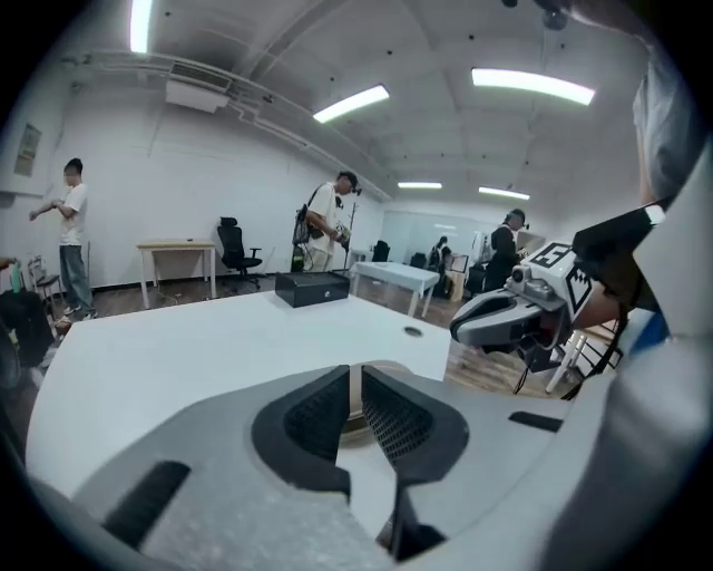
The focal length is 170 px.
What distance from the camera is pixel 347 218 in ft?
14.696

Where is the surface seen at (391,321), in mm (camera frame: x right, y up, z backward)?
(111, -121, -530)

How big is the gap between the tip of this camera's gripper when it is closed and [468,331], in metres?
0.123

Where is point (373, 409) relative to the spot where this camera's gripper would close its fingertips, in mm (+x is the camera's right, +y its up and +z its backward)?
(2, -25, 20)

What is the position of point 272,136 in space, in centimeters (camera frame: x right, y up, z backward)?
(-165.2, 288.0, -244.1)

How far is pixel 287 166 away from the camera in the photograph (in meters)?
2.930

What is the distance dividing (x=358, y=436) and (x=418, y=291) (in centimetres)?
146.1

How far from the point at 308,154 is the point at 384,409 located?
4.416 m

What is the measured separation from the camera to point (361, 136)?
3189 millimetres

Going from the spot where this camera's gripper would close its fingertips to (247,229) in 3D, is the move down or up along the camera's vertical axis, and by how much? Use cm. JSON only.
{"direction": "up", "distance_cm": 108.4}

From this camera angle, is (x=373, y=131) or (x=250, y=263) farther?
(x=373, y=131)

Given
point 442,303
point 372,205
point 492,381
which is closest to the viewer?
point 492,381

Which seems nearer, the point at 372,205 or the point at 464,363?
the point at 464,363

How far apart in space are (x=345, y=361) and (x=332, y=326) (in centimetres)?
13.6

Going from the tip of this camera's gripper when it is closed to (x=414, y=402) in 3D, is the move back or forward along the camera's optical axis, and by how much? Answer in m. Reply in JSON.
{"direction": "back", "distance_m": 0.048}

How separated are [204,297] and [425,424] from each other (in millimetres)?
2756

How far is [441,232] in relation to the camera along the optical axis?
4.541 m

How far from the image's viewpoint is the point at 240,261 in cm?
241.6

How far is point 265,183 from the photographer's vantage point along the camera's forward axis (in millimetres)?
2722

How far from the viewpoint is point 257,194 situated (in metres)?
2.683

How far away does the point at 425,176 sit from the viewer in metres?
4.441

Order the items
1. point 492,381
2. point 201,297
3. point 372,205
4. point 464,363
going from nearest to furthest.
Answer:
1. point 492,381
2. point 464,363
3. point 201,297
4. point 372,205

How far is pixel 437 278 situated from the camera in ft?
7.171

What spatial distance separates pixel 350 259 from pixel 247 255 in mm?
2894

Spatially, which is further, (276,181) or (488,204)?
(488,204)

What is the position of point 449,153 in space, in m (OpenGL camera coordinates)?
(2.174, 3.092, -3.082)

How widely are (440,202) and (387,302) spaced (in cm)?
373.3
